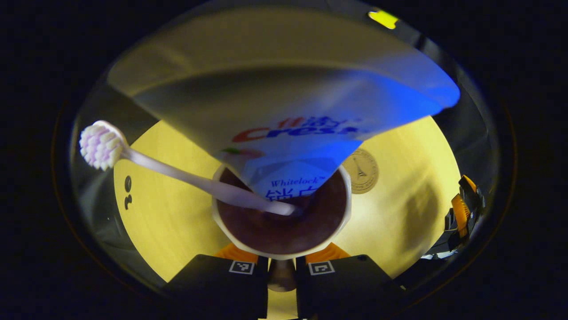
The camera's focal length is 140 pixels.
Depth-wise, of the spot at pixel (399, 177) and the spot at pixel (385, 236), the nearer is the spot at pixel (385, 236).
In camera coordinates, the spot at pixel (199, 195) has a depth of 21.4 centimeters.
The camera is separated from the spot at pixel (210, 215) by 20.4 centimeters.
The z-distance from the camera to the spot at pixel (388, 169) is 22.4 centimeters.
